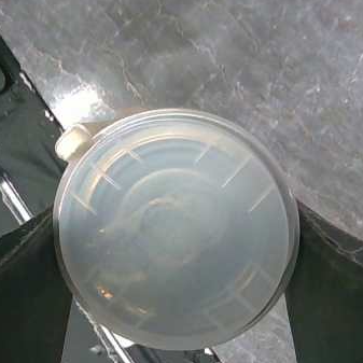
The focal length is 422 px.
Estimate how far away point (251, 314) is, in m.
0.113
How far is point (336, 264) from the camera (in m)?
0.091
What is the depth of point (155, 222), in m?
0.113
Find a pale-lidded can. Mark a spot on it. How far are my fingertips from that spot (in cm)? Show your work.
Where the fingertips would meet: pixel (177, 208), depth ≈ 14.9 cm
Pale-lidded can: pixel (175, 213), depth ≈ 11.3 cm
Ahead = object depth − fingertip depth = 11.3 − 14.9 = -3.6 cm
Right of the fingertips ≈ 0.0 cm
Down from the fingertips ≈ -0.3 cm
Straight-line distance = √(ahead² + right² + down²) = √((-3.6)² + 0.0² + (-0.3)²) = 3.6 cm
